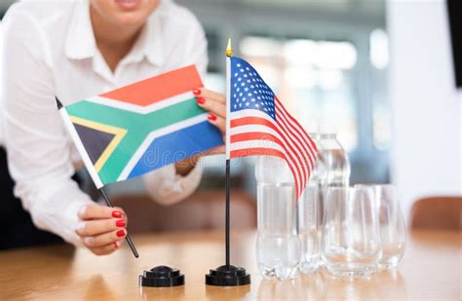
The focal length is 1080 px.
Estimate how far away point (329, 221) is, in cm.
136.3
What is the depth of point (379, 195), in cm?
140.2
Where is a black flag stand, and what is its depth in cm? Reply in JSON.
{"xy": [227, 269], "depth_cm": 131.5}
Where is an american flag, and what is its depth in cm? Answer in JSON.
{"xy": [264, 124], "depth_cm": 132.4}
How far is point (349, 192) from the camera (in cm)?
136.0
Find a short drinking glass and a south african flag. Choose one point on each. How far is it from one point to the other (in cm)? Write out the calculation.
Short drinking glass: at (350, 232), depth: about 135.0 cm
South african flag: at (140, 127), depth: about 144.2 cm
Difference in the image plane: about 30.0 cm
Depth difference = 144.2 - 135.0 = 9.2 cm
Straight-line distance = sqrt(difference in the image plane^2 + depth difference^2) = sqrt(30.0^2 + 9.2^2) = 31.4 cm
